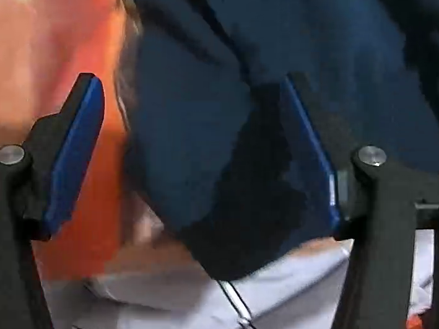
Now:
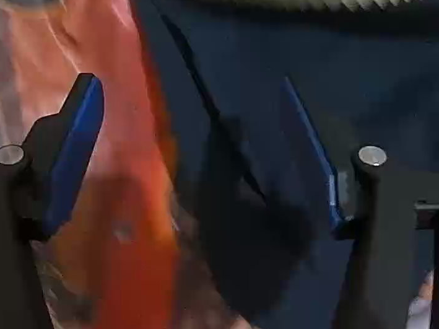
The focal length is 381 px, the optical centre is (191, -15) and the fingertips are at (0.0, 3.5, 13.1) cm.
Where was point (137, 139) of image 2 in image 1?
[83, 21]
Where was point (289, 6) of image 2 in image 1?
out of view
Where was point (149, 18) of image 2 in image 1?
out of view
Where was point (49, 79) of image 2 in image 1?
out of view
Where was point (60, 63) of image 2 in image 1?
out of view
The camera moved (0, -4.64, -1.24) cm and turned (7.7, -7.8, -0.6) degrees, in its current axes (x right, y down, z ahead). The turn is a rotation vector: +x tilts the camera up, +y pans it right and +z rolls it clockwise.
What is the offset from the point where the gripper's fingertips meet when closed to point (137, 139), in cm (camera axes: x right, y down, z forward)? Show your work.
Same point in image 1: (83, 21)
Lens distortion: too large to triangulate
Depth by eye ≈ 20.8 cm
Right of the camera ≈ -3.2 cm
Down from the camera ≈ 9.0 cm
Offset = (right, down, depth) − fingertips = (-3.2, 9.0, 20.8) − (0.0, 3.5, 13.1) = (-3.2, 5.5, 7.7) cm
Would the fingertips close on that exact spot? no
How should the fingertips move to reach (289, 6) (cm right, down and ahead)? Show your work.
Same point in image 1: out of view, so can't triangulate
Depth by eye ≈ 17.3 cm
Right of the camera = (x − centre x) × depth ÷ focal length = (289 − 191) × 17.3 ÷ 381 = 4.4 cm
Down from the camera = (y − centre y) × depth ÷ focal length = (6 − (-15)) × 17.3 ÷ 381 = 1.0 cm
Offset = (right, down, depth) − fingertips = (4.4, 1.0, 17.3) − (0.0, 3.5, 13.1) = (4.4, -2.5, 4.2) cm
Would the fingertips close on that exact spot? no
